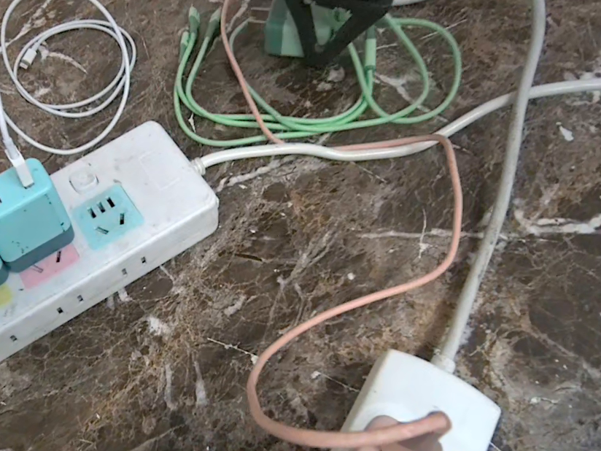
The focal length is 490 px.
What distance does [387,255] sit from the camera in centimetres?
31.1

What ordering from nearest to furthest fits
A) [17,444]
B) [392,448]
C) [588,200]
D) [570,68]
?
1. [392,448]
2. [17,444]
3. [588,200]
4. [570,68]

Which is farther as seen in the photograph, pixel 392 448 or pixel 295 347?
pixel 295 347

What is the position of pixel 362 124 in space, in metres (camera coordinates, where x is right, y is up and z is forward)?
(0.036, 0.062, 0.364)

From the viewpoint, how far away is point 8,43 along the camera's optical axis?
39.0cm

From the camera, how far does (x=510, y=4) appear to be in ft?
1.46

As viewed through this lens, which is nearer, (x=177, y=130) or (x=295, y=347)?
(x=295, y=347)

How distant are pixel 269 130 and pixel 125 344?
169mm

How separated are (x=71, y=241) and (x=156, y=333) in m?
0.07

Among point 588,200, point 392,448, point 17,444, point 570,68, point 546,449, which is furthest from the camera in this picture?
point 570,68

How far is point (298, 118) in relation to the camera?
1.192ft

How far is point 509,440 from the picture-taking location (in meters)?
0.26

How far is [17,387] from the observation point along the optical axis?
9.25 inches

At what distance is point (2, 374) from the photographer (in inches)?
9.38

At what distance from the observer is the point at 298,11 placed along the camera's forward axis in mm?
329

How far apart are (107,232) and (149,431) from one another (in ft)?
0.35

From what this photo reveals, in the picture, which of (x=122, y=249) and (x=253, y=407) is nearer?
(x=253, y=407)

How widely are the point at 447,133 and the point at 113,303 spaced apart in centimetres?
23.4

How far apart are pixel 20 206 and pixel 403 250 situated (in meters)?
0.22

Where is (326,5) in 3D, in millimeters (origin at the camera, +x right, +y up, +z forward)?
(10, 118, 316)

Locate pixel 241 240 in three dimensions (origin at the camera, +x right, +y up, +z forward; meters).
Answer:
(-0.038, -0.009, 0.305)

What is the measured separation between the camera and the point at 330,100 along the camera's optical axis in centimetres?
37.7

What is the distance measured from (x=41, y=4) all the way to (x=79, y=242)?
278 millimetres
